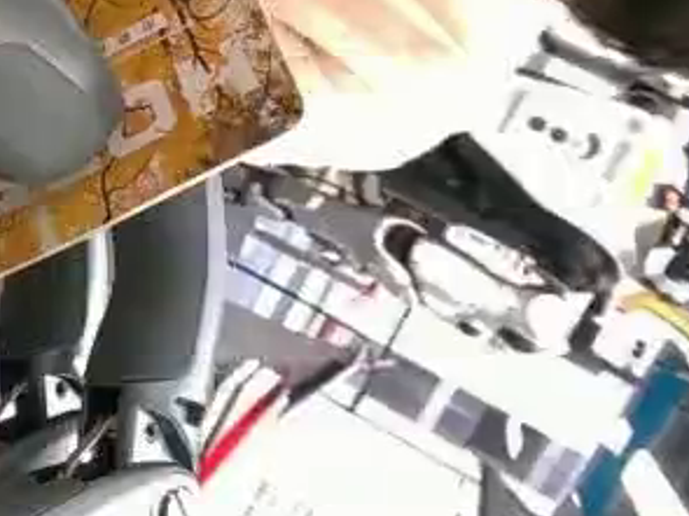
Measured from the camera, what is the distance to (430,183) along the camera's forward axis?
1.906 m

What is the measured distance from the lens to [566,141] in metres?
1.863

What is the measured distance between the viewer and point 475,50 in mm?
775

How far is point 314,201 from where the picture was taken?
184.0 cm

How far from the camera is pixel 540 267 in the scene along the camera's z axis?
190.1 centimetres

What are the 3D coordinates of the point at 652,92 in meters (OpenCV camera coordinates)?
(0.537, -0.299, 2.014)

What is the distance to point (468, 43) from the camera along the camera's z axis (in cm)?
77.0

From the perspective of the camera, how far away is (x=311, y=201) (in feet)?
6.050

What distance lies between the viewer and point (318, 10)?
0.754 meters

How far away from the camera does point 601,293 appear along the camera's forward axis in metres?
1.924
